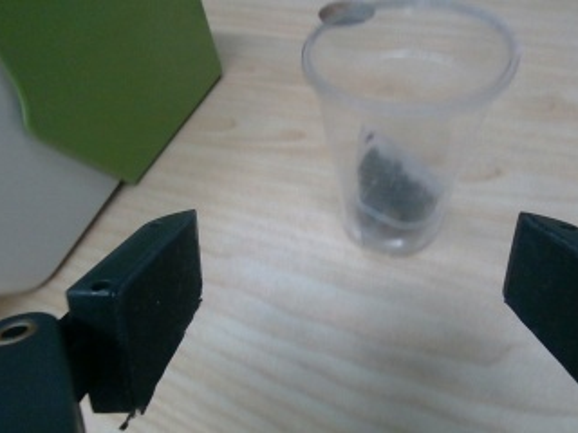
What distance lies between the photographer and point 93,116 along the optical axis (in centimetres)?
20.3

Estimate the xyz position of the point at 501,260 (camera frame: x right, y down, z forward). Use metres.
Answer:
(0.099, 0.021, 0.177)

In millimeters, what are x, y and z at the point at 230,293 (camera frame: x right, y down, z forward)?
(-27, 36, 188)

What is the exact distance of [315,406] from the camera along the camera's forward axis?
0.498 ft

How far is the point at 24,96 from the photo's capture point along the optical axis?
0.556 ft

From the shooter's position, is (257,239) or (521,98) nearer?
(257,239)

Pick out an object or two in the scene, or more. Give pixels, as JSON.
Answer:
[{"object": "clear plastic cup", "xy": [410, 136]}]

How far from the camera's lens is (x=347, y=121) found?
0.12m

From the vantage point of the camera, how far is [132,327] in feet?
0.22

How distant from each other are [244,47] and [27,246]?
0.22m

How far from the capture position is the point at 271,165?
0.781ft

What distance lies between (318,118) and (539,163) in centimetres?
13.4

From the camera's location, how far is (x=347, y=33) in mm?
139

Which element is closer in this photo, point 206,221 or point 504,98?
point 206,221

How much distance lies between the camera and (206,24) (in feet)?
0.89

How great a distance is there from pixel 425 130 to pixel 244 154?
0.484 feet

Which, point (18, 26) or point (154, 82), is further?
point (154, 82)

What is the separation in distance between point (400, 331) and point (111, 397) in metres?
0.12
